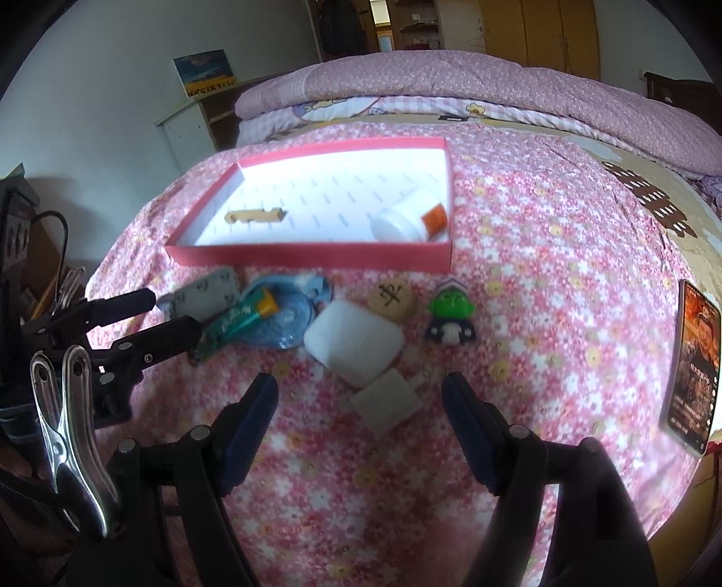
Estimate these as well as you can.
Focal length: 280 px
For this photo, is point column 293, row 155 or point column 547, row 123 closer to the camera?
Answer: Point column 293, row 155 is closer to the camera.
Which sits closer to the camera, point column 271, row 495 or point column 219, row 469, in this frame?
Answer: Point column 219, row 469 is nearer the lens.
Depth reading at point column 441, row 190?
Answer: The camera is 24.6 centimetres from point column 441, row 190.
